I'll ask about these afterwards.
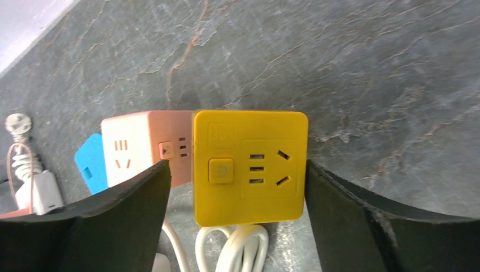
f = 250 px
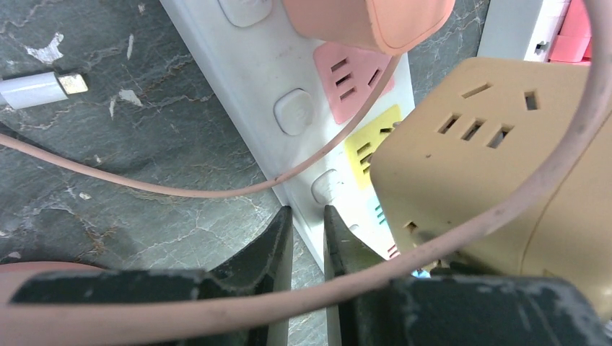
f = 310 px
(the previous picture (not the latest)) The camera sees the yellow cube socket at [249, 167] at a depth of 123 millimeters.
